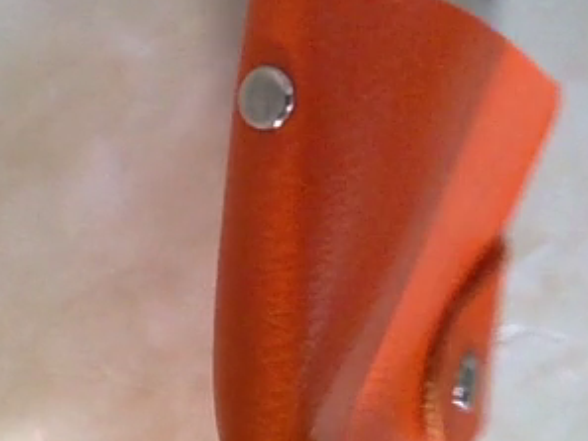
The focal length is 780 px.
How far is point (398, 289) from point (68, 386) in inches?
2.28

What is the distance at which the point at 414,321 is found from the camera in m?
0.109

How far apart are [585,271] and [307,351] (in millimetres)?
115

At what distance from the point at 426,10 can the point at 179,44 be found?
51mm

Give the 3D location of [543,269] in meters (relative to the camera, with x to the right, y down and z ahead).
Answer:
(0.054, 0.011, 0.170)

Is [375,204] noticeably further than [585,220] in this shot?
No

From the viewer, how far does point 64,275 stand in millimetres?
120

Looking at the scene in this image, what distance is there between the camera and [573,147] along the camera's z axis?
0.169m

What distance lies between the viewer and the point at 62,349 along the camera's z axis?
0.397ft

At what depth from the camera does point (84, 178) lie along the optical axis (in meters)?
0.119

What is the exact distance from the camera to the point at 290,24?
0.255 feet

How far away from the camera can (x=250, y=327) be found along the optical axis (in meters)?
0.080

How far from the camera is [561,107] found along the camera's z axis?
0.166 m

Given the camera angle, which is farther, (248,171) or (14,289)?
(14,289)

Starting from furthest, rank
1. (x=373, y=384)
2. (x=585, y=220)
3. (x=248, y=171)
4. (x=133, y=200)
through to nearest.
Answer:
1. (x=585, y=220)
2. (x=133, y=200)
3. (x=373, y=384)
4. (x=248, y=171)

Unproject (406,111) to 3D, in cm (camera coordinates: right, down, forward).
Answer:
(1.2, -1.2, 8.5)

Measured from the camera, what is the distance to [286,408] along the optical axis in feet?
0.262

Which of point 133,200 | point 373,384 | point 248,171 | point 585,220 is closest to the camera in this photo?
point 248,171

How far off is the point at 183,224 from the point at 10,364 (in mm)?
35

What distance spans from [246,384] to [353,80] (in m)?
0.033

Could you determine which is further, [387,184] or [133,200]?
[133,200]

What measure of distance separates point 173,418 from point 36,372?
0.083 feet

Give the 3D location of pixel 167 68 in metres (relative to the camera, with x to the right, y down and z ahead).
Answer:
(-0.020, -0.024, 0.123)
